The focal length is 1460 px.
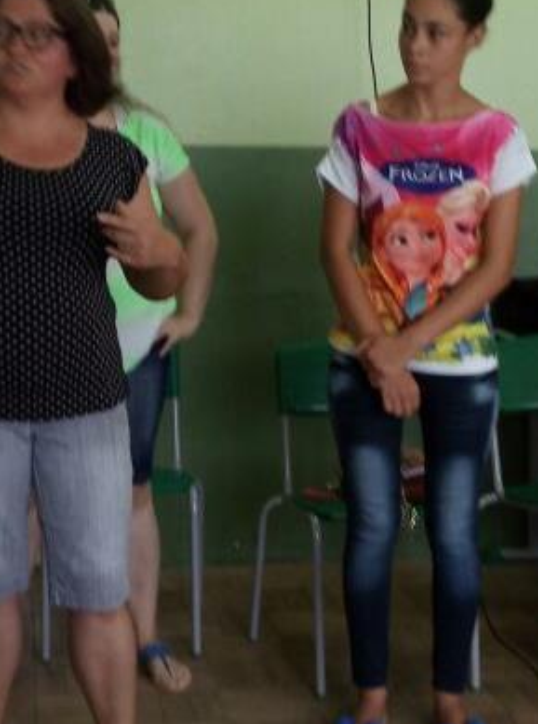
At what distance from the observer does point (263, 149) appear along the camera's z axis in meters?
4.05

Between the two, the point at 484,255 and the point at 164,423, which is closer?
the point at 484,255

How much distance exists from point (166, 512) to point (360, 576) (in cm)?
131

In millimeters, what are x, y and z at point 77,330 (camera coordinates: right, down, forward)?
(-280, -46, 2130)

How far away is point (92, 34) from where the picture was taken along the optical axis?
2067 millimetres

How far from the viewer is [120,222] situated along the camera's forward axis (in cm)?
197

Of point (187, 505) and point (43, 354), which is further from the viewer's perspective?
point (187, 505)

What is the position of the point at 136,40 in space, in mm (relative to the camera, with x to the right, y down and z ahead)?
(-359, -873, 3965)

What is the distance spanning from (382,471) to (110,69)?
3.45 feet

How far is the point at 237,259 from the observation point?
4.08m

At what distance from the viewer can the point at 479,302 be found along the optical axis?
2.75m

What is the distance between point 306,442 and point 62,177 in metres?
2.21

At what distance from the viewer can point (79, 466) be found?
2.19 m

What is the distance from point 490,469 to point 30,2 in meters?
2.26

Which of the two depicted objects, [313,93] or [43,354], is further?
[313,93]

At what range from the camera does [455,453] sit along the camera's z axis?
9.23 ft

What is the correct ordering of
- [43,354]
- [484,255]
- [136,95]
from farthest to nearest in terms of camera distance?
[136,95], [484,255], [43,354]

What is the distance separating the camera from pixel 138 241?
6.52 feet

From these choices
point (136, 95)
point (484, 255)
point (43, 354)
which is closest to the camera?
point (43, 354)

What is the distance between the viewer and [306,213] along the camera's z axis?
411 centimetres

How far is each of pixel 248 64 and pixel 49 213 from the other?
6.80 ft

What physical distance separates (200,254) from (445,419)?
698mm

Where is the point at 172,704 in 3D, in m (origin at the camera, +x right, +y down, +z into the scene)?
(-0.21, 0.75, 3.18)
